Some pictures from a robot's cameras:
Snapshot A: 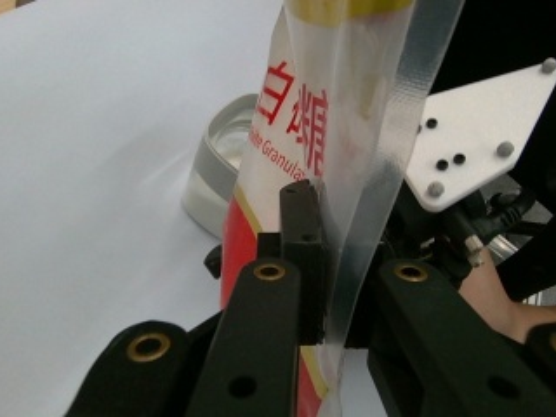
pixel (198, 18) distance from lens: 44.2cm.
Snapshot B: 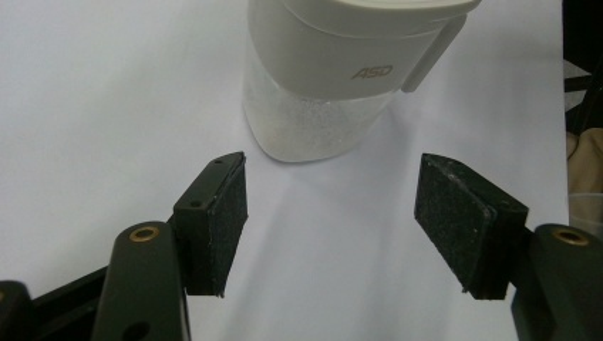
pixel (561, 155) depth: 24.5cm.
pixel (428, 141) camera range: 22.2cm.
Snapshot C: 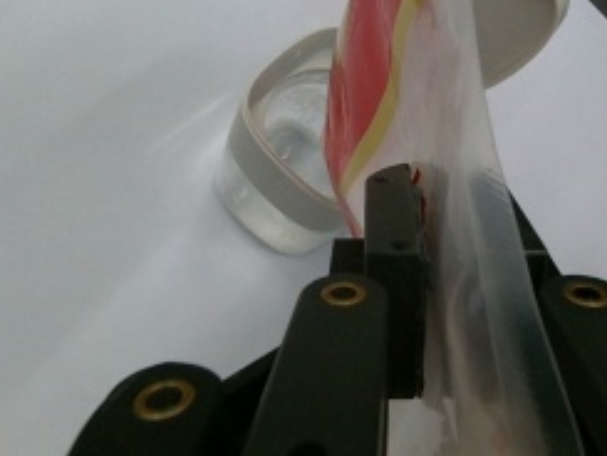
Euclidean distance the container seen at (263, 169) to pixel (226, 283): 9.4cm.
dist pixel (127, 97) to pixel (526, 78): 27.6cm.
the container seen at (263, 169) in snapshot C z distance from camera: 22.1cm.
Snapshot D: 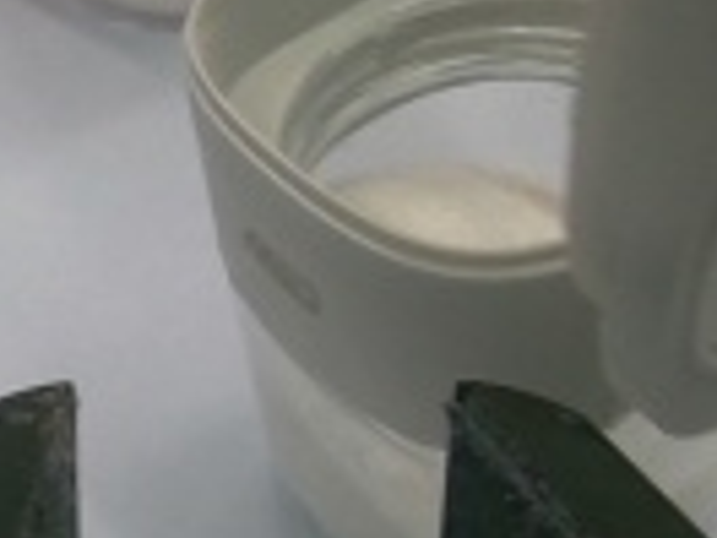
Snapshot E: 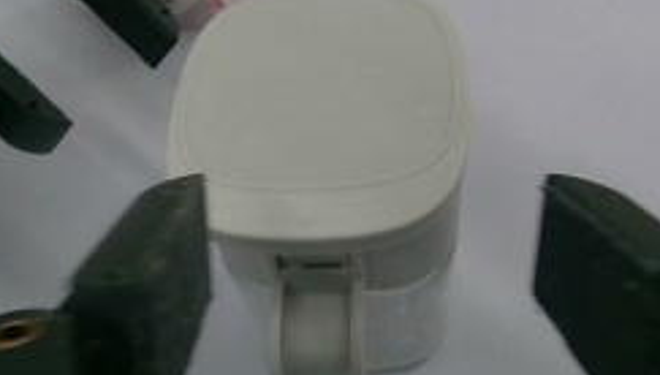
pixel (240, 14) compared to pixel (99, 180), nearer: Pixel (240, 14).
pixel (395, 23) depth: 17.8cm.
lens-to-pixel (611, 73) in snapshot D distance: 8.5cm.
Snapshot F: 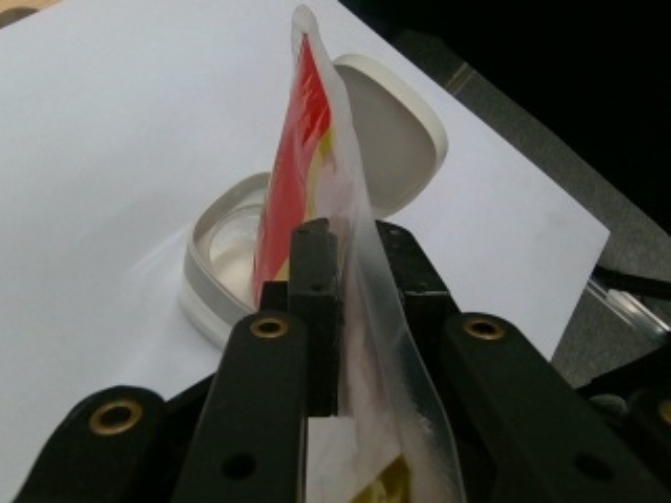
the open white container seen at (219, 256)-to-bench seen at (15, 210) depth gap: 5.1cm.
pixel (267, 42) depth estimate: 41.5cm.
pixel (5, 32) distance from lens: 33.2cm.
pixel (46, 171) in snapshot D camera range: 29.8cm.
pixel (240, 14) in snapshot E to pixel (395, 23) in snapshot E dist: 4.9cm.
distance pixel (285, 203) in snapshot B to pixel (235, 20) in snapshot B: 15.0cm.
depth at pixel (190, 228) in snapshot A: 32.5cm.
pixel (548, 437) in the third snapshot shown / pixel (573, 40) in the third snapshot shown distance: 42.5cm.
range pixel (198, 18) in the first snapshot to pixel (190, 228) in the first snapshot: 27.0cm.
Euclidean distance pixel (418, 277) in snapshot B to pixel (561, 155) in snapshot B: 17.5cm.
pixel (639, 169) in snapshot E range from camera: 26.0cm.
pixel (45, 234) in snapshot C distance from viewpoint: 28.0cm.
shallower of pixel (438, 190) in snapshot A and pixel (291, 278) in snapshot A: Pixel (291, 278) in snapshot A.
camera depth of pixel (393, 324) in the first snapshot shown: 6.8cm.
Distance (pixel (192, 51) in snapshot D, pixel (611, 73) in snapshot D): 8.1cm.
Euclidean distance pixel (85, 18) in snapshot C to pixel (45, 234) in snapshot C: 12.4cm.
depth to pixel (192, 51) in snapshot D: 15.5cm.
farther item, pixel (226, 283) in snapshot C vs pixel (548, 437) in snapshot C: Pixel (226, 283) in snapshot C.
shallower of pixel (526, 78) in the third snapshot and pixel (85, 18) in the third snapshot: Pixel (85, 18) in the third snapshot.
